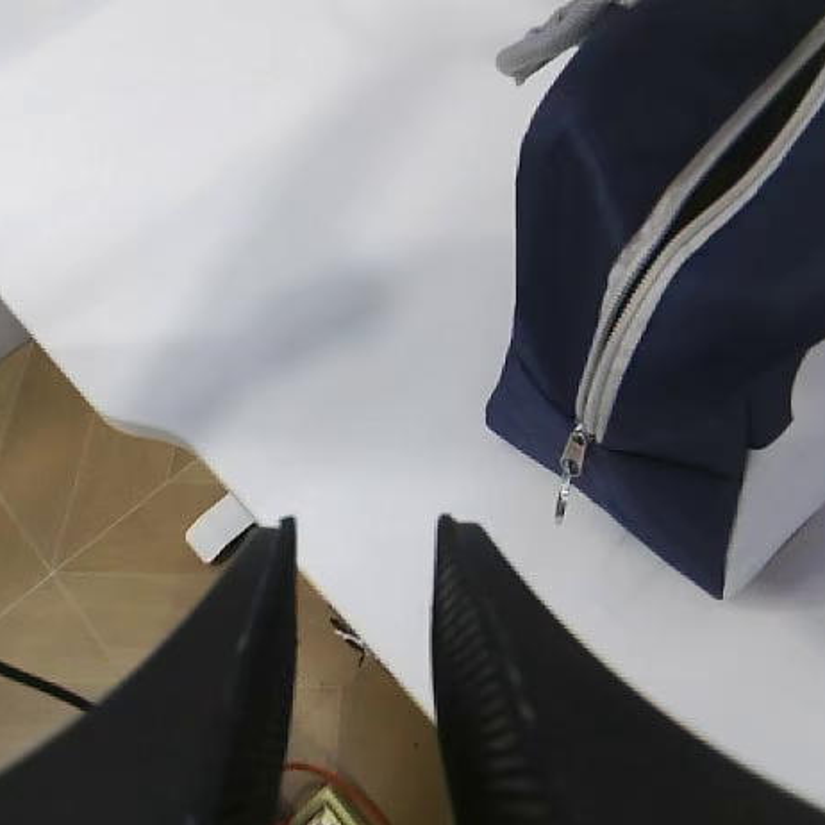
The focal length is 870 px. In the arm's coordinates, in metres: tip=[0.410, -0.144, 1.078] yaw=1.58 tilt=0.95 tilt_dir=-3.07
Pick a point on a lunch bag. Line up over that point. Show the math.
Lunch bag: at (724, 268)
Spot straight below the gripper: (417, 797)
Error right in the image ≈ 0.099 m
Error up in the image ≈ 0.117 m
Image right, in the arm's axes = (cos(yaw), sin(yaw)) = (cos(1.58), sin(1.58)) = (-0.009, 1.000)
Image up, in the arm's axes = (-sin(yaw), cos(yaw)) = (-1.000, -0.009)
Move = error right × image right + error up × image up = 0.099 × (-0.009, 1.000) + 0.117 × (-1.000, -0.009) = (-0.118, 0.098) m
Target = tip + move = (0.410, -0.144) + (-0.118, 0.098) = (0.292, -0.046) m
Distance to move = √((-0.118)² + 0.098²) = 0.153 m
Lined up already (within 0.02 m)? 0.153 ≥ 0.02, so no
